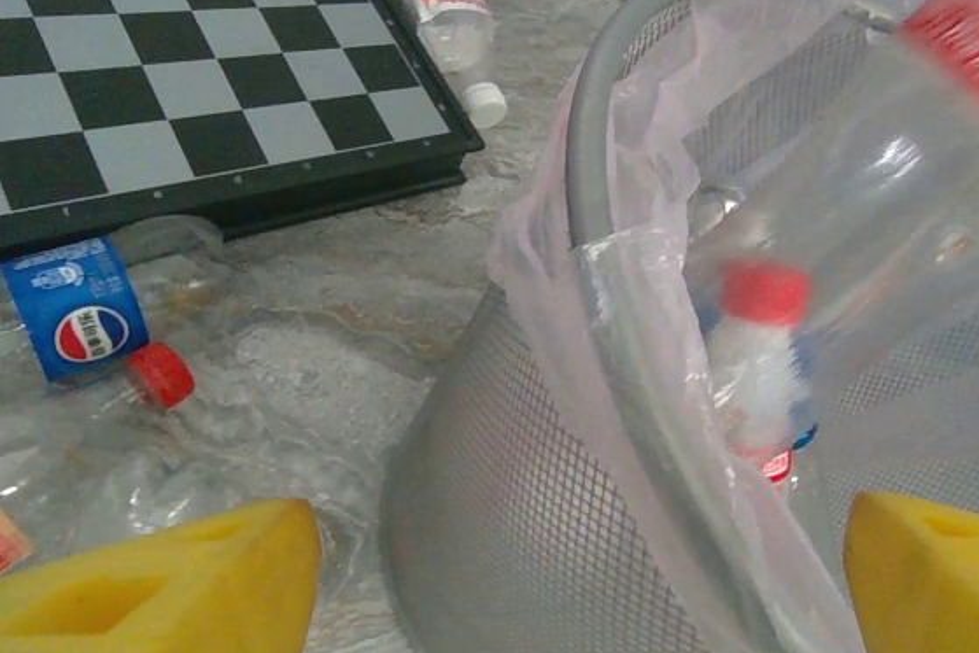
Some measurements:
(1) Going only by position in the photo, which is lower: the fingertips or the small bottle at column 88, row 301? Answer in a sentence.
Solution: In the photo, the fingertips appear lower than the small bottle at column 88, row 301.
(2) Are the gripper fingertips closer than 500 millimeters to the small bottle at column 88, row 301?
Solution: Yes
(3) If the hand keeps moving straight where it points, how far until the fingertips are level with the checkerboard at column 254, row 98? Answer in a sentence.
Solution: The forward offset of the checkerboard at column 254, row 98 from the gripper's fingertips along the tool axis is 13.2 inches.
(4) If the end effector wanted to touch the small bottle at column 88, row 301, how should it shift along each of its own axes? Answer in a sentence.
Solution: In the end effector's own frame, reaching the small bottle at column 88, row 301 takes a move of 8.2 inches left, 2.5 inches down and 7.3 inches forward.
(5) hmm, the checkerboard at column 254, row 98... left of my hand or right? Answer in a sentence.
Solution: To line up with the checkerboard at column 254, row 98, the gripper must shift left.
